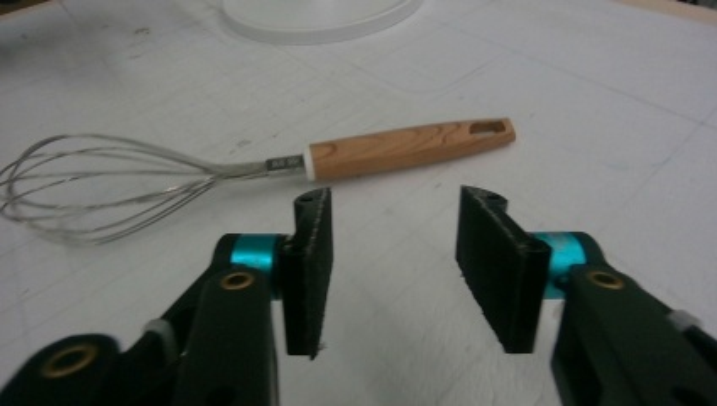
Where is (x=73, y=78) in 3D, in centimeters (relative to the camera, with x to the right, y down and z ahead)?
(-24.8, -11.0, 31.8)

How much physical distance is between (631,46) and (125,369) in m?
0.351

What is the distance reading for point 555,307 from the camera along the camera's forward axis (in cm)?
14.9

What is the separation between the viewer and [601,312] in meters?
0.061

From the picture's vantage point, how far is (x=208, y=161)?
22.8 centimetres

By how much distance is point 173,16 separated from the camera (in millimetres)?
389

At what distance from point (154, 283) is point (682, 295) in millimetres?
230

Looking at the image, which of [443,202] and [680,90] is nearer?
[443,202]

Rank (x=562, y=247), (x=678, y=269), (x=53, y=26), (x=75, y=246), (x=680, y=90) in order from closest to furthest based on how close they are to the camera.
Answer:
1. (x=562, y=247)
2. (x=678, y=269)
3. (x=75, y=246)
4. (x=680, y=90)
5. (x=53, y=26)

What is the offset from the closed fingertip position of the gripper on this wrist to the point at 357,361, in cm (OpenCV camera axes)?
(-0.9, 5.4, 3.2)

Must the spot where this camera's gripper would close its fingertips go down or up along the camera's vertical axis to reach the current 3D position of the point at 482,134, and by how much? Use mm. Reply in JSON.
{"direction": "up", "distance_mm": 49}

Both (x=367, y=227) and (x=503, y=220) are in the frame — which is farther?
(x=367, y=227)

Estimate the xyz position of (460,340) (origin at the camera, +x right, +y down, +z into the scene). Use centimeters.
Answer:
(4.2, 5.5, 14.7)

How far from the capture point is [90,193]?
21.8 centimetres

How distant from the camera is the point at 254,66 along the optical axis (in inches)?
11.87

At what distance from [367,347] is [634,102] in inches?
9.00

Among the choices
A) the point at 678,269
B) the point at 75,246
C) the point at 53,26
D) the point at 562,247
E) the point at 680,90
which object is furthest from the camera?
the point at 53,26

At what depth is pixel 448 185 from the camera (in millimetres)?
200

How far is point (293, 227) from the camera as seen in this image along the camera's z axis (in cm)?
19.0

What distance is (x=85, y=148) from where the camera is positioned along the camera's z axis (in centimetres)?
24.9

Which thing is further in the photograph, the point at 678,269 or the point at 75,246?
the point at 75,246

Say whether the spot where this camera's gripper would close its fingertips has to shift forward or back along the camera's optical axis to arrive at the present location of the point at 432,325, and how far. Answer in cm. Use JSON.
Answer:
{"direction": "forward", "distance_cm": 3.9}

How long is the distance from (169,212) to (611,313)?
0.200 metres

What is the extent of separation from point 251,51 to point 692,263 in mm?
329

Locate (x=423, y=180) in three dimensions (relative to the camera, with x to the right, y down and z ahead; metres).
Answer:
(0.037, -0.013, 0.204)

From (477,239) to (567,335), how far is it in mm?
31

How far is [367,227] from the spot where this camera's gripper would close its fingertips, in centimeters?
7.4
